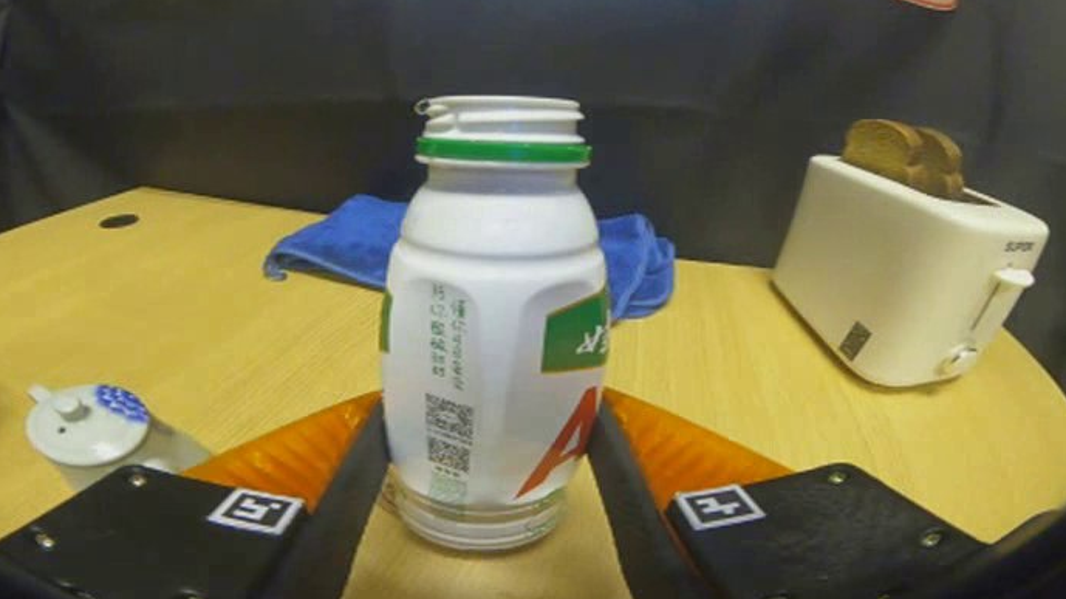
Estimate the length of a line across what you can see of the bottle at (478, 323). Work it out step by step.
Real span ≈ 5.3 cm
Edge pixels: (381, 323), (608, 323)
Span in the image = 608 − 381 = 227 px
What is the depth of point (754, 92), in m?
0.405
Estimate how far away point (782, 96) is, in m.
0.397
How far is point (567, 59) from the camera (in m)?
0.436
